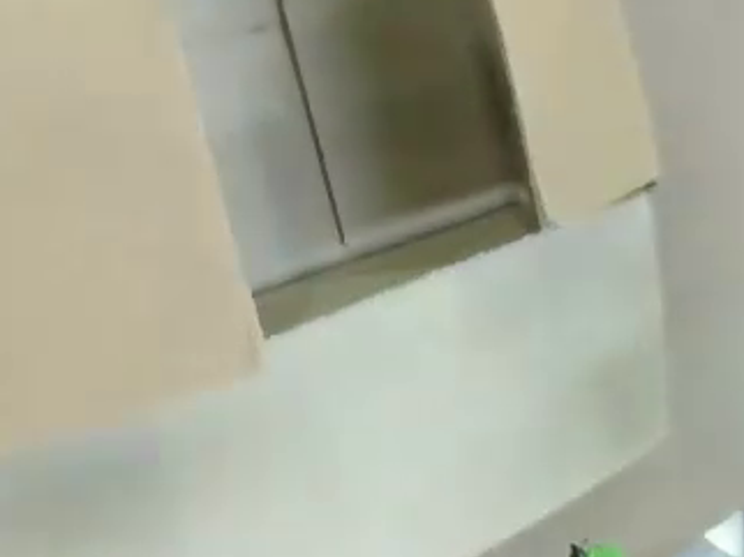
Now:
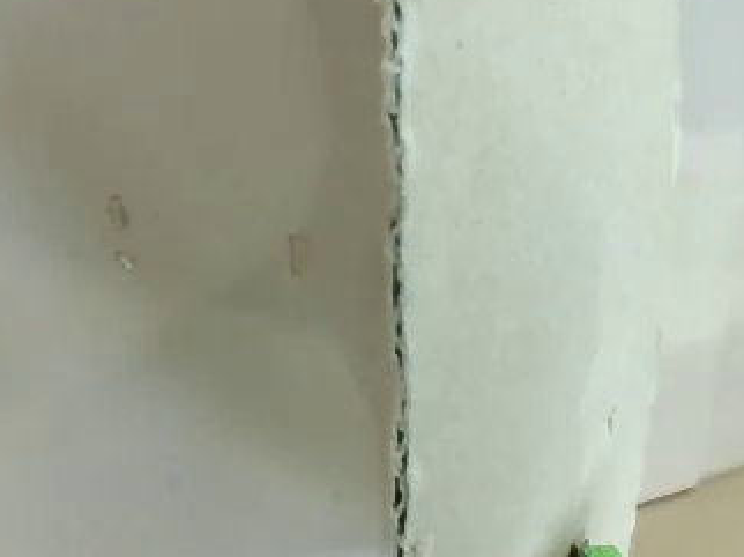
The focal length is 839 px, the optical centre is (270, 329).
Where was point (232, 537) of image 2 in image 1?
out of view
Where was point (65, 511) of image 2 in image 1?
out of view
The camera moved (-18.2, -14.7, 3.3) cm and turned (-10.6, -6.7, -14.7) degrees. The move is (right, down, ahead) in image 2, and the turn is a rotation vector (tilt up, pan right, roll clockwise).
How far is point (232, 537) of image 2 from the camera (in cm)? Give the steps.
Same point in image 1: out of view, so can't triangulate
Estimated depth ≈ 28.6 cm
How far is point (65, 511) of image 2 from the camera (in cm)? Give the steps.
Same point in image 1: out of view, so can't triangulate
Estimated depth ≈ 26.5 cm
